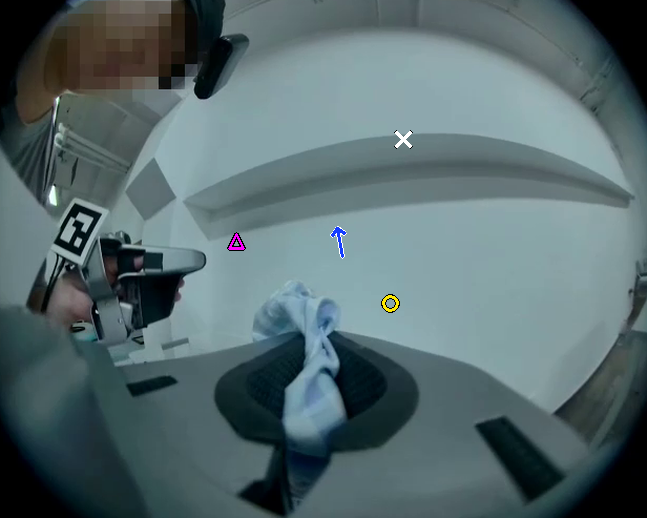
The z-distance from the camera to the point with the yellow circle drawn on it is 446 mm.
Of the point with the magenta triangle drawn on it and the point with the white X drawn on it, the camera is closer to the point with the white X drawn on it.
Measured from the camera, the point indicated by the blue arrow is 506 mm away.
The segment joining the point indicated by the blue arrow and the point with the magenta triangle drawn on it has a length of 407 mm.
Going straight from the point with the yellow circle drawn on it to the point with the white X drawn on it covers 475 mm.
